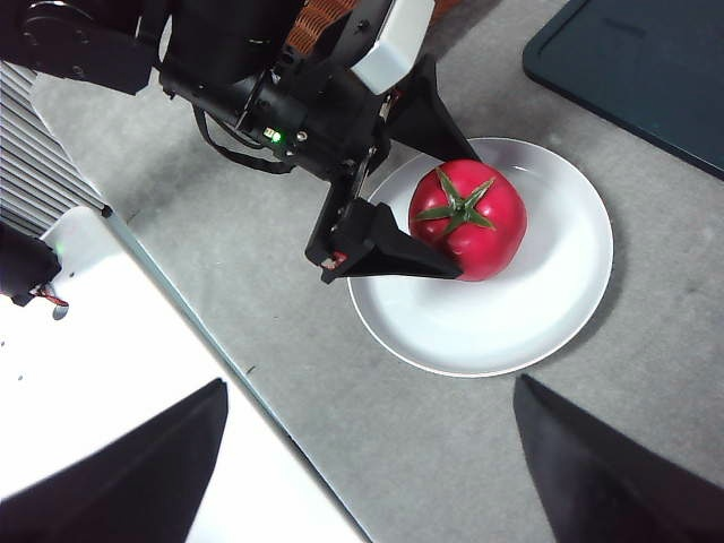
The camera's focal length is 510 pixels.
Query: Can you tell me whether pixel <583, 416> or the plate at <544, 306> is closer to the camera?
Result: Pixel <583, 416>.
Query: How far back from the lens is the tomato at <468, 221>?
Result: 0.320m.
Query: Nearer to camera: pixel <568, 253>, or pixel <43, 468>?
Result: Pixel <568, 253>.
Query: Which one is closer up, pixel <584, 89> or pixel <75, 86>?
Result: Pixel <584, 89>.
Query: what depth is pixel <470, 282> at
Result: 0.368m.
